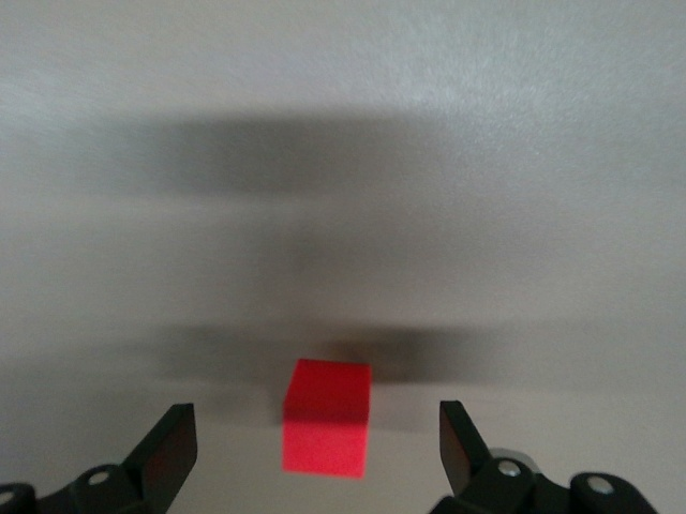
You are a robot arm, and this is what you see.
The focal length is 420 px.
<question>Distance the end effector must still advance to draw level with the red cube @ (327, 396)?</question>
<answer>Roughly 0.8 cm.</answer>
